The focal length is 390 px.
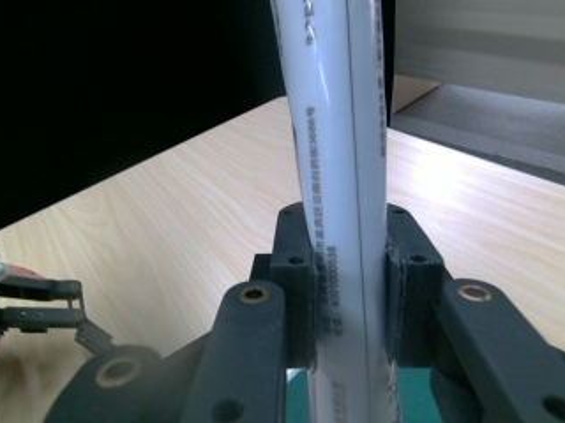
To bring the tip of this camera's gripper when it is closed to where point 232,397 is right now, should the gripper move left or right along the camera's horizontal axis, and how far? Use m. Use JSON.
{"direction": "left", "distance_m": 0.022}

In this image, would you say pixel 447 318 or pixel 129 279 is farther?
pixel 129 279

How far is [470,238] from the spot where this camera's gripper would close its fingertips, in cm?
25.4

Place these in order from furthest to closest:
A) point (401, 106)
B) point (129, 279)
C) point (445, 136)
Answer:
point (401, 106) → point (445, 136) → point (129, 279)

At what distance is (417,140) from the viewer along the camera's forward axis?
0.460m

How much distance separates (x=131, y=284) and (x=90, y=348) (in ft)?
0.285

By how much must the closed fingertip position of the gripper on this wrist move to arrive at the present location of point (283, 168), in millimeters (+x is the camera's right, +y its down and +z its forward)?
(-14, -60, 367)

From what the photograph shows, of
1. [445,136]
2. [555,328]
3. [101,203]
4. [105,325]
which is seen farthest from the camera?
[445,136]

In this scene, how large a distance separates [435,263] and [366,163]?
0.024 m

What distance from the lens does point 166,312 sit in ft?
1.087

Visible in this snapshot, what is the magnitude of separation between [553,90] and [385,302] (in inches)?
58.43

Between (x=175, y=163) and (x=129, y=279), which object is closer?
(x=129, y=279)

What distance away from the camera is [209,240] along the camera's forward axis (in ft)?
1.302

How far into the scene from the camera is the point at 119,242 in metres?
0.432

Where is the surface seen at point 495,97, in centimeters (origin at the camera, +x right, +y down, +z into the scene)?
(107.4, -57.5, 186.0)

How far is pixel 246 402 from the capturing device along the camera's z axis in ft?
0.157

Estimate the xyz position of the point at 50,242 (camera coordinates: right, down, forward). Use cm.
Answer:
(-27.0, 3.6, 46.3)

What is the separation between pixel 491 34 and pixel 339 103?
1511 millimetres

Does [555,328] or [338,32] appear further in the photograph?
[555,328]

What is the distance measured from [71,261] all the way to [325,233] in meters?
0.416

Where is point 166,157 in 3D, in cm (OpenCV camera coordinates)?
(-16.9, -7.9, 57.6)

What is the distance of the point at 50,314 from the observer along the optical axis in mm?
281

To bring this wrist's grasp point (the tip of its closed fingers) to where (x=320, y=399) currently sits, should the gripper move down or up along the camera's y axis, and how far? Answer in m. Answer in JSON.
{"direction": "down", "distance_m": 0.040}

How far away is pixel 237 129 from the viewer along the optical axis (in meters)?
0.600

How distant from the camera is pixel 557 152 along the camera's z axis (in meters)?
1.419

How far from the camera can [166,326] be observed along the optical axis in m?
0.319

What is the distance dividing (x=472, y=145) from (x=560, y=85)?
44.6 cm
